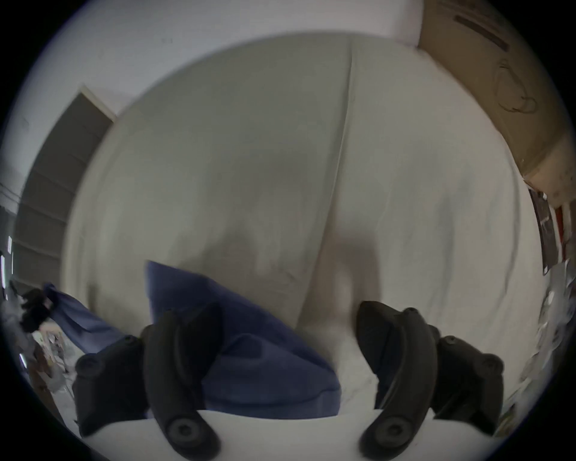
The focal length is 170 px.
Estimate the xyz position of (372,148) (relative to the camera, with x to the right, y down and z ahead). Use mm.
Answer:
(64, -62, 109)

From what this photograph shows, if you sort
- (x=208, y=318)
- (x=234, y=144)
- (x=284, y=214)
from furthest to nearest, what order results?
(x=234, y=144)
(x=284, y=214)
(x=208, y=318)

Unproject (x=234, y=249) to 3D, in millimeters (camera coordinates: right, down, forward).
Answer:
(-34, 12, 106)

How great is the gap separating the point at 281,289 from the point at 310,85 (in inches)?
7.83

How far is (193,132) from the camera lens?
0.492 ft

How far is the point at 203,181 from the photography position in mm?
126

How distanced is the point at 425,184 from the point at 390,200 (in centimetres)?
3.7

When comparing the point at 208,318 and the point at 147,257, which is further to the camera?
the point at 147,257

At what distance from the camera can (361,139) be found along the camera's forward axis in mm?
113

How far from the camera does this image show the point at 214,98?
6.48 inches

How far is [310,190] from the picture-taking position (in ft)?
0.354

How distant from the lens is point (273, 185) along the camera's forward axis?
11.3cm

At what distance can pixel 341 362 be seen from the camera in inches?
3.07

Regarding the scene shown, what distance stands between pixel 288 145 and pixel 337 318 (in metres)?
0.124

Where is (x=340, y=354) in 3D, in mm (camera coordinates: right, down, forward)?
(31, 72, 80)

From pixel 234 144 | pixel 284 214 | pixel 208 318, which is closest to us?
pixel 208 318

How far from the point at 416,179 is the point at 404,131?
2.00 inches

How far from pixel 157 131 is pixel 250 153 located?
0.186 m

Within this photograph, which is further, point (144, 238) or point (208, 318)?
point (144, 238)

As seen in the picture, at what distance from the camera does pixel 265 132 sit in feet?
0.422

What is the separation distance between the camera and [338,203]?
0.103 meters

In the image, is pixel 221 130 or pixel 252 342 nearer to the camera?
pixel 252 342

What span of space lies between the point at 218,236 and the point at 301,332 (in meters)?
0.081
